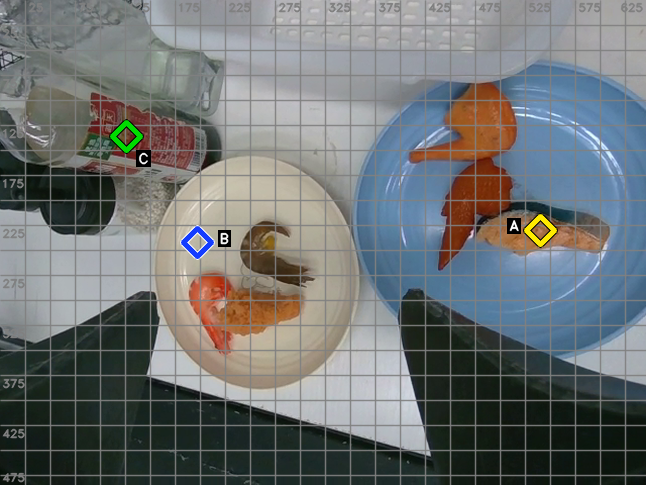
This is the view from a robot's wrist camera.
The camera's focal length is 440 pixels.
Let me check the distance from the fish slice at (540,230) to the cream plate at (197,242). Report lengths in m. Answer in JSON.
{"value_m": 0.281}
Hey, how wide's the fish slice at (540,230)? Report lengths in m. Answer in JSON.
{"value_m": 0.031}
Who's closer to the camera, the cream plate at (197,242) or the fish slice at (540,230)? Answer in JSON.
{"value": "fish slice"}
